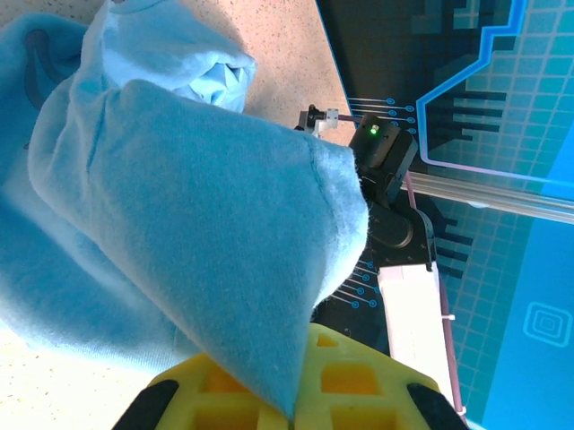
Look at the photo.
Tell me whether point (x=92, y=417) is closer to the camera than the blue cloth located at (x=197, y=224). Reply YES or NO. NO
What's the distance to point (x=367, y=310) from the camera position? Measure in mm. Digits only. 857
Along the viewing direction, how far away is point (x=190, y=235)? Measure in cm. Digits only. 8.1
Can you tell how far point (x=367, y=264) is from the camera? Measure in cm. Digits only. 90.7
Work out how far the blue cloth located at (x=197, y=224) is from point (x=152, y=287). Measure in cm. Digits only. 1.7
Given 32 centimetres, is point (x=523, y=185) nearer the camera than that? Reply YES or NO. NO
